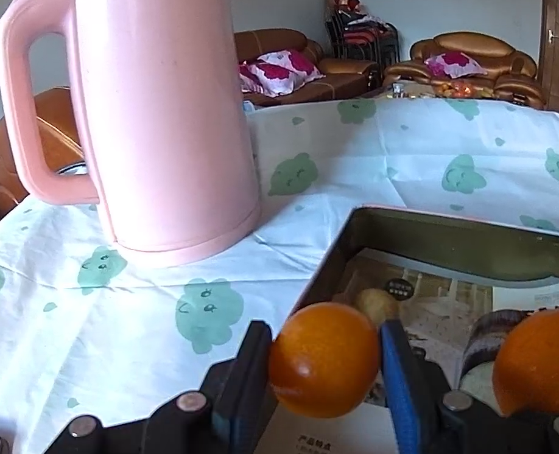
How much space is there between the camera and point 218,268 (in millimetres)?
267

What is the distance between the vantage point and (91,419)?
7.1cm

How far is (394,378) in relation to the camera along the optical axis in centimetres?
9.1

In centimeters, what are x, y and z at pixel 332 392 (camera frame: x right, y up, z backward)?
(1.4, -4.8, -9.9)

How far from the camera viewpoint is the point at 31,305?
245mm

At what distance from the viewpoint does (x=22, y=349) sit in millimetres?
207

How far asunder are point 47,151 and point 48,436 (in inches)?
45.51

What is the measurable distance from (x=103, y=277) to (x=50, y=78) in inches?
88.83

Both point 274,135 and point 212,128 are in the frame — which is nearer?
point 212,128

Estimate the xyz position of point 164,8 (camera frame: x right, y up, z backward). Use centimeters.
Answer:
(-7.7, 13.7, -19.9)

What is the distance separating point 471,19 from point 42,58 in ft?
13.268

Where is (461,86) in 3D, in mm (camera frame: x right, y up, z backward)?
(1069, 860, -1936)

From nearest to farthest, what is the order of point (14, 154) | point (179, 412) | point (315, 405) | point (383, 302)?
point (179, 412) < point (315, 405) < point (383, 302) < point (14, 154)

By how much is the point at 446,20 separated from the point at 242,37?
2359 mm

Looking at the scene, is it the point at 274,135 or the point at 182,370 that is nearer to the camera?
the point at 182,370

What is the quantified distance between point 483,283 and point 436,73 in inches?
133.85

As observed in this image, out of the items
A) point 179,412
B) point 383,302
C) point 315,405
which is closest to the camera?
point 179,412

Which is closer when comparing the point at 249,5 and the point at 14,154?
the point at 14,154

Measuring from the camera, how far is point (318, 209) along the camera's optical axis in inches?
12.58

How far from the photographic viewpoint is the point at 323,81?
291.0cm

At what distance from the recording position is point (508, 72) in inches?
114.51

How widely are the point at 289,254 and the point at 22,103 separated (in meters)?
0.227

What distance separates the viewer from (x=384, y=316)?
186 mm
